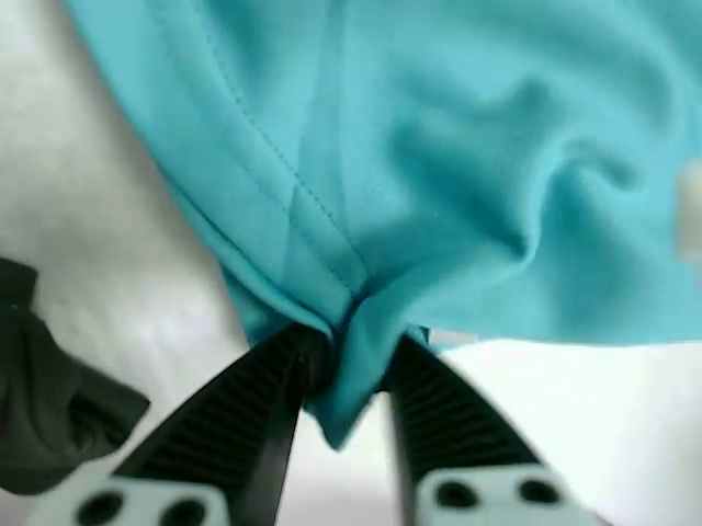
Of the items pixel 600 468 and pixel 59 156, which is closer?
pixel 59 156

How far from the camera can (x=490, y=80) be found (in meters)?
0.11

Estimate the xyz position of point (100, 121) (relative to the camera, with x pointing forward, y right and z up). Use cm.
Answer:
(12.2, -6.1, 3.5)

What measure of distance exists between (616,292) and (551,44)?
0.07 meters

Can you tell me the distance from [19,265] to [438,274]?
0.366 ft

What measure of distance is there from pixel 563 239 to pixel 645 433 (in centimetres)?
10.2

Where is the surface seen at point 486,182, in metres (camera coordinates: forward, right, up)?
(0.118, 0.032, 0.019)

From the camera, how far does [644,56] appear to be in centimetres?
11.3

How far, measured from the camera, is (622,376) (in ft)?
0.56

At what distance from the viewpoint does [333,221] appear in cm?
12.1

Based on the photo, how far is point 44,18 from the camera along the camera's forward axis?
0.362 feet

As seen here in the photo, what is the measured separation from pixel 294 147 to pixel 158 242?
0.171 feet

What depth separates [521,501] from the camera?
0.07m

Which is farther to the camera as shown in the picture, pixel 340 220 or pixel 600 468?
pixel 600 468

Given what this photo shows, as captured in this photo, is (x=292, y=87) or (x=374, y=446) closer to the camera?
(x=292, y=87)

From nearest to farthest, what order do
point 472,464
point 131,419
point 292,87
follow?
point 472,464
point 292,87
point 131,419

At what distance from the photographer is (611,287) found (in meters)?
0.14

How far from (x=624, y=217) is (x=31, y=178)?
15.3 cm

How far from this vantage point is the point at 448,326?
135mm

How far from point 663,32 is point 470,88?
45 millimetres

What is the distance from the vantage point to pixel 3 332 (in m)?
0.12

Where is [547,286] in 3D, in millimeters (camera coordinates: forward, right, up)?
(137, 55, -7)

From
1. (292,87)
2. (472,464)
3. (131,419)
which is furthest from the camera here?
(131,419)
